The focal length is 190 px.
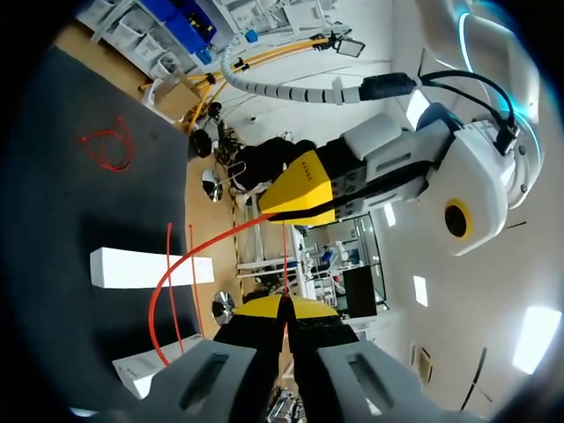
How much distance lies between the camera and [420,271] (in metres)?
2.697

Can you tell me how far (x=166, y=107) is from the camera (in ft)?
3.292

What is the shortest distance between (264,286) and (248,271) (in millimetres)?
467

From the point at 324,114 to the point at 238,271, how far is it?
270.6 centimetres

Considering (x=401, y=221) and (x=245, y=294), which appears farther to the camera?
(x=401, y=221)

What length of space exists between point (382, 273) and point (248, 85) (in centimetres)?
637.8

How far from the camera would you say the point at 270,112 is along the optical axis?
247.5 centimetres

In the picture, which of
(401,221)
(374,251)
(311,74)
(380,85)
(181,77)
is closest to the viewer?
(380,85)

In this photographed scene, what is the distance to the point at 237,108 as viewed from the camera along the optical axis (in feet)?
7.353

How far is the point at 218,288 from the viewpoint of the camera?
162.8 centimetres

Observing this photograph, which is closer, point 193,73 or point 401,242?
point 193,73

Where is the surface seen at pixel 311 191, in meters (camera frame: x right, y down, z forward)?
(0.014, -0.013, 0.100)

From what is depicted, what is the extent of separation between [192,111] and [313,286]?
2.295 meters

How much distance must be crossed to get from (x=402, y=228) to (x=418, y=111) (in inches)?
102.09

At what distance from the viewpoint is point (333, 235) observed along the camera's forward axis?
5.918 meters

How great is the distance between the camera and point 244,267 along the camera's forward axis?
2022 millimetres

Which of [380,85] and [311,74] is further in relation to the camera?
[311,74]

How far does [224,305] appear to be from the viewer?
62.58 inches

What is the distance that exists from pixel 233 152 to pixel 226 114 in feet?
1.936

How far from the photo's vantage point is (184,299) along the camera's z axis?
0.414 metres

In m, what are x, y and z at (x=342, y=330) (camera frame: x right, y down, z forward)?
(0.022, 0.045, 0.061)

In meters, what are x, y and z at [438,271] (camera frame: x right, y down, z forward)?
(2.310, 0.858, 2.026)

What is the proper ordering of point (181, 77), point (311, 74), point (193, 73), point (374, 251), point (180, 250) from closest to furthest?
point (180, 250), point (181, 77), point (193, 73), point (311, 74), point (374, 251)
